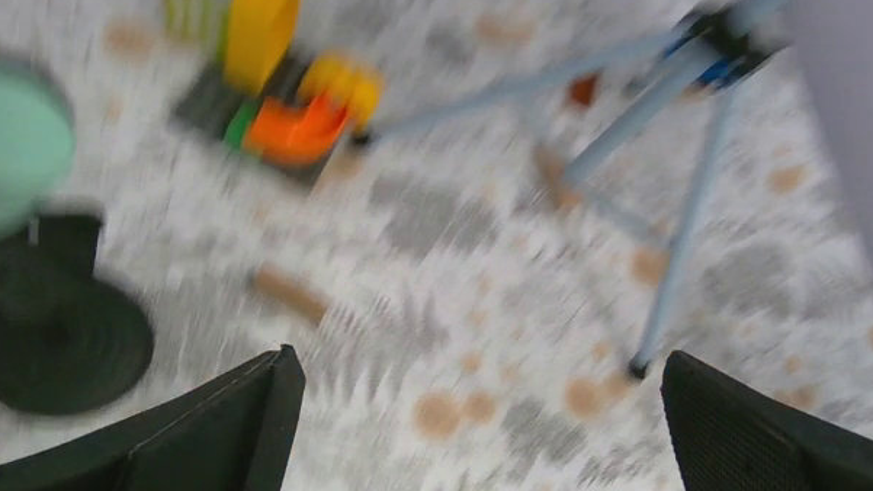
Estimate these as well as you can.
> Quick one: lateral offset from the jaws to the stand at (x=61, y=334)? [centimeters]
left 28.5
> Quick one: lateral offset from the jaws to the tripod at (x=708, y=51)? [centimeters]
right 15.6
> What's the distance to the tripod at (x=708, y=51) from the camera position? [centimeters] Just the number.
43.2
> Tell me whether the jaws would still fall short of the stand at (x=61, y=334) once pushed 30 cm along their axis. Answer yes or no.
no
